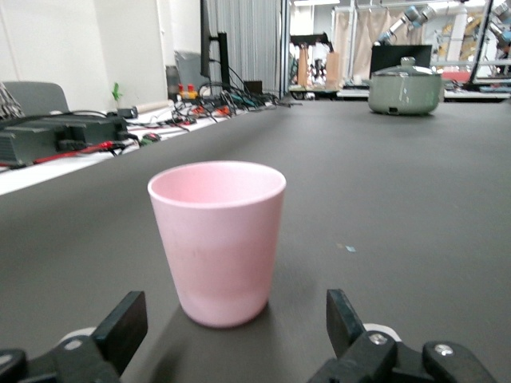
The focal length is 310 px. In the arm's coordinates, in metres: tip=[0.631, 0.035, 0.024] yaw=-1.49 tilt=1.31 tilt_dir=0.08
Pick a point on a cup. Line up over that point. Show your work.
Cup: pixel (217, 240)
Where the gripper would land: (238, 311)
Gap right in the image ≈ -0.007 m
Gap up in the image ≈ -0.002 m
Image right, in the arm's axes = (cos(yaw), sin(yaw)) = (cos(-1.49), sin(-1.49)) = (0.081, -0.997)
Image up, in the arm's axes = (-sin(yaw), cos(yaw)) = (0.997, 0.081)
Move = gap right × image right + gap up × image up = -0.007 × (0.081, -0.997) + (-0.002) × (0.997, 0.081) = (-0.003, 0.007) m
Target = tip + move = (0.631, 0.035) + (-0.003, 0.007) = (0.628, 0.042) m
Distance to move = √((-0.003)² + 0.007²) = 0.008 m
Lined up to begin with (within 0.02 m)? 0.008 < 0.02, so yes
